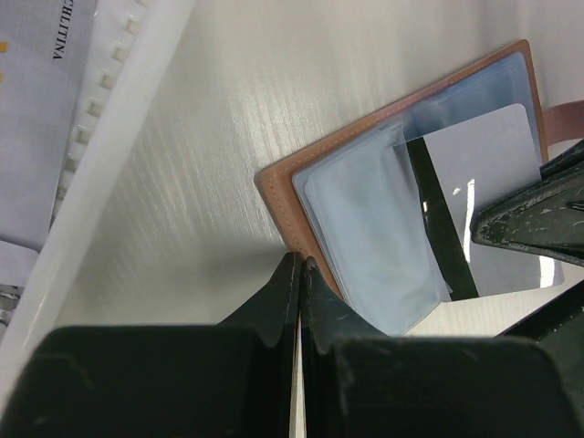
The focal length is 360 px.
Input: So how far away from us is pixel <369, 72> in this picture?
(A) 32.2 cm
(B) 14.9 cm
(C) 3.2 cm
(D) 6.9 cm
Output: (B) 14.9 cm
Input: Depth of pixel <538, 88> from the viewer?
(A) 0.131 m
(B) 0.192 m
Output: (B) 0.192 m
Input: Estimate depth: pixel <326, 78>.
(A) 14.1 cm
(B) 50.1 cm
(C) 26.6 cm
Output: (A) 14.1 cm
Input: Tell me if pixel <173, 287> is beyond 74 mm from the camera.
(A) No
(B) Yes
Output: (B) Yes
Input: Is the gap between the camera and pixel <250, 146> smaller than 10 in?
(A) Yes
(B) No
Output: (A) Yes
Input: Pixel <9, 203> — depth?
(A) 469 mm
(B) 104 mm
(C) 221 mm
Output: (B) 104 mm
